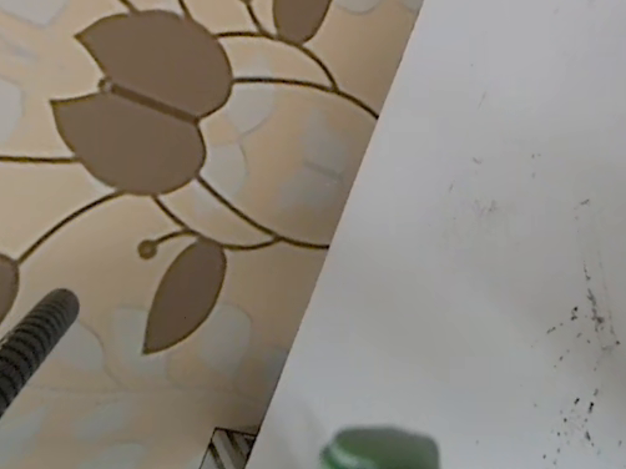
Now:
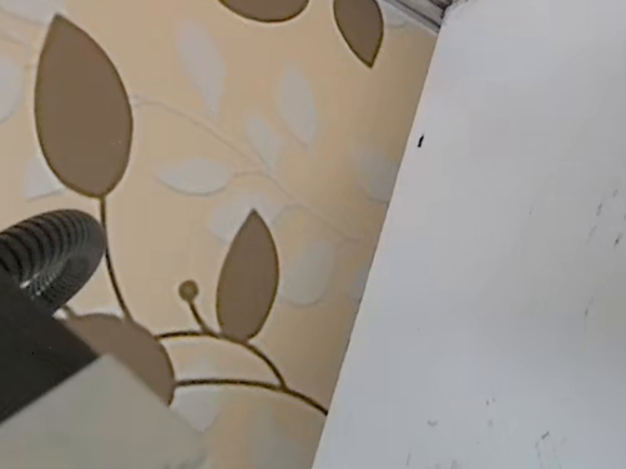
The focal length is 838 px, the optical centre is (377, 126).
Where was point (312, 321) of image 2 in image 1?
[366, 28]
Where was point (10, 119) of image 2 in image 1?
out of view
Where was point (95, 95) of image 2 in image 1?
out of view
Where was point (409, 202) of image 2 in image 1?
out of view
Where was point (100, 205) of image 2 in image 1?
out of view
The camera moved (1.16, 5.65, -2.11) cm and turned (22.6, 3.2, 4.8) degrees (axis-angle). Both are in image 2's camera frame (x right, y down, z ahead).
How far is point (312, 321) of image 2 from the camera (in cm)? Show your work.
In image 1: (366, 28)
Lens distortion: small, but non-square pixels can throw off triangulation
Depth ≈ 79.8 cm
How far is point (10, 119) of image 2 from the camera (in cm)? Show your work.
In image 1: out of view, so can't triangulate
Depth ≈ 70.7 cm
